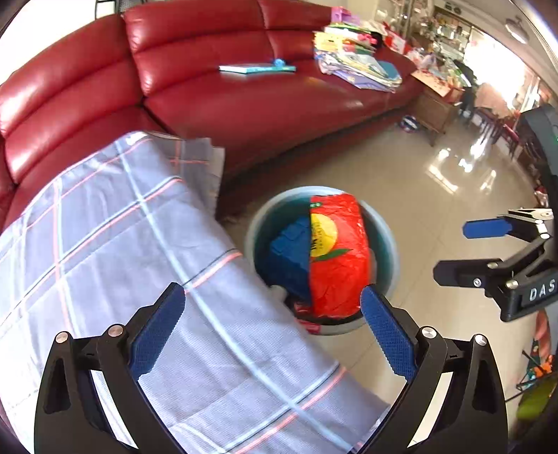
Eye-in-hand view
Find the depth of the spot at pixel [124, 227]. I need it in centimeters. 23.5 cm from the camera.
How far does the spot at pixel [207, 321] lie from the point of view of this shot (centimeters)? About 18.6 cm from the camera.
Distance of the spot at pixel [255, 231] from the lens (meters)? Roughly 0.311 m from the viewpoint.
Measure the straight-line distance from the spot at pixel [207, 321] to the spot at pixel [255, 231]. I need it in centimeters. Straight line: 15.4 cm.
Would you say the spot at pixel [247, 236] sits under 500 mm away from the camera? Yes
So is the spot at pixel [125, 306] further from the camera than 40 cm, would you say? No
